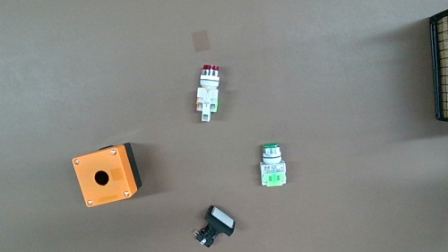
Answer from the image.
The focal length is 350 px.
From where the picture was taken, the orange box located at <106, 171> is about 50.2cm away.
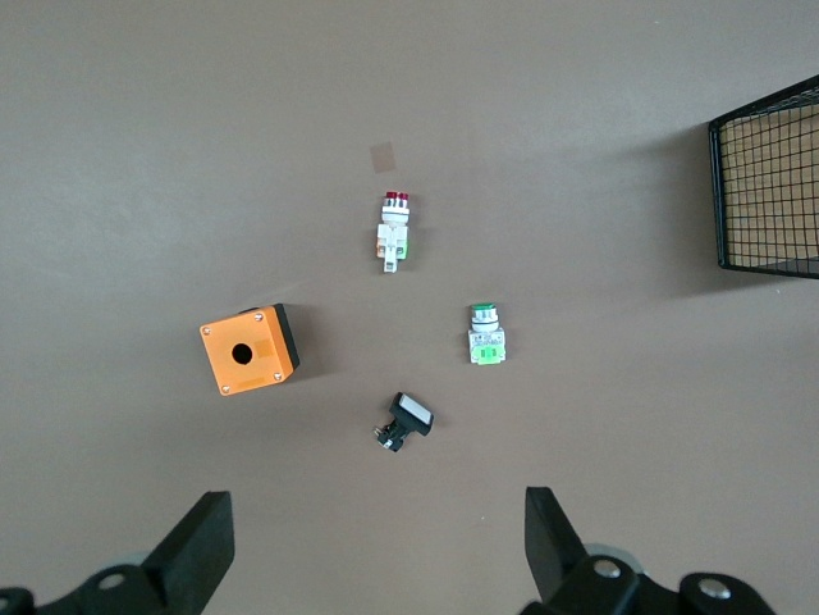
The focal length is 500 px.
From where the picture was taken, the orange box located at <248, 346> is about 50.4cm away.
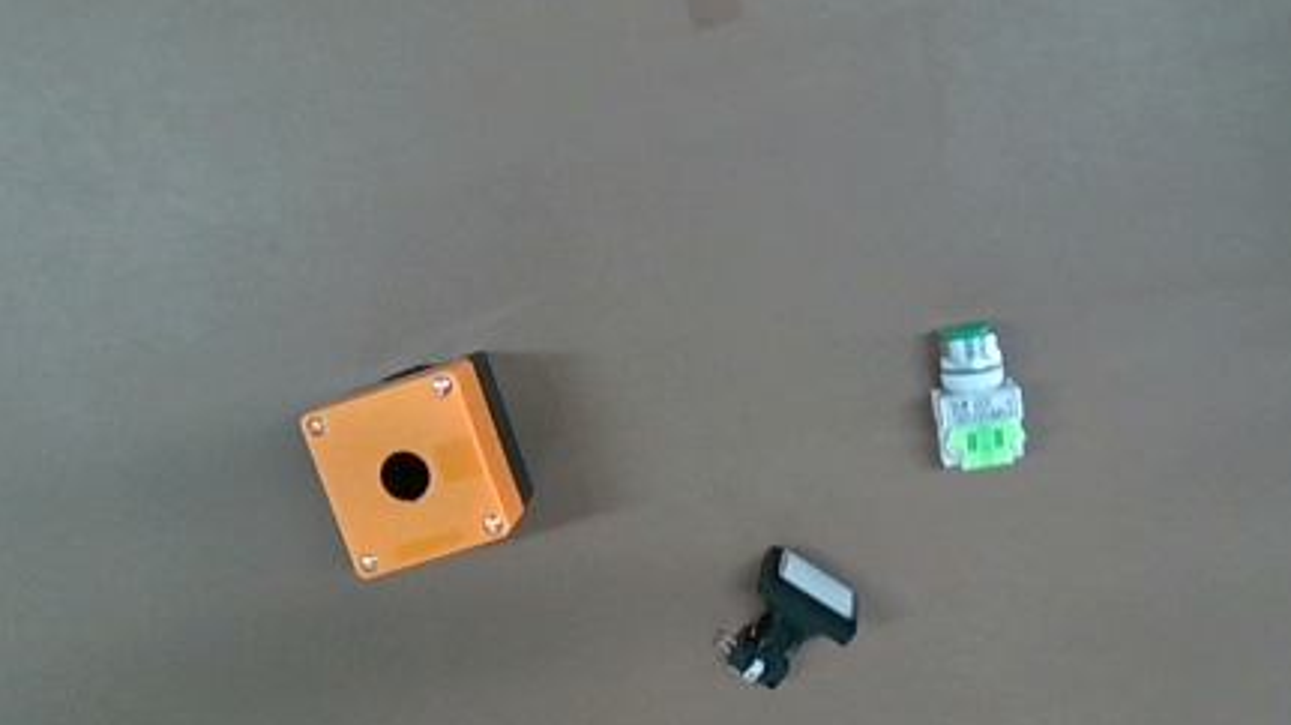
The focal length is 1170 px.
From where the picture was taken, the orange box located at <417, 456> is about 49.4cm away.
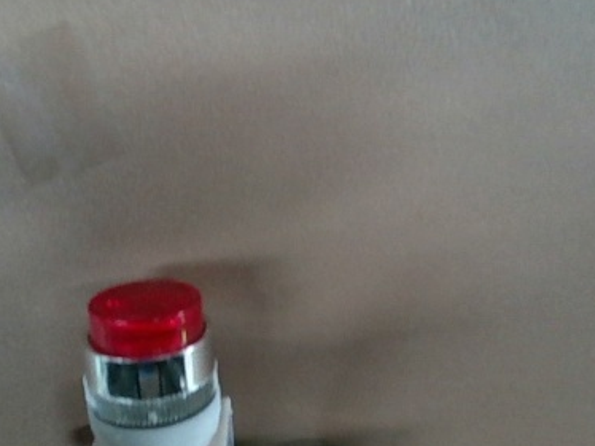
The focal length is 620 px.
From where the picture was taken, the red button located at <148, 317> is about 11.9cm away.
